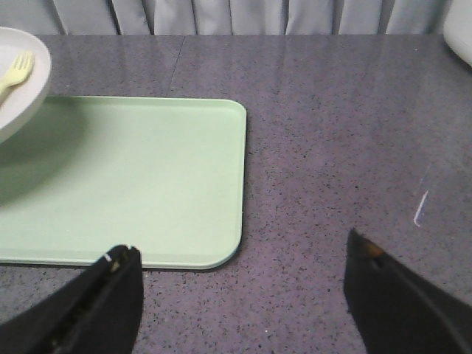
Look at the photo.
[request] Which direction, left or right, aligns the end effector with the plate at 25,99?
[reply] left
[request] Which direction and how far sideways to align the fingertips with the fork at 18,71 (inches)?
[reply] 9.7 left
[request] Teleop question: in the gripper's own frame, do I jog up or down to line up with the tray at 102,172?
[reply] down
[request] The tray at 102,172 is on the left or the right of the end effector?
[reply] left
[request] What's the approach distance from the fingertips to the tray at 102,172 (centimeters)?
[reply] 27.7
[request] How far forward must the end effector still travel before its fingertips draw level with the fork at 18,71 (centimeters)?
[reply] 32.2
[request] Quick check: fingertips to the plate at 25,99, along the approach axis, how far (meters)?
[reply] 0.289
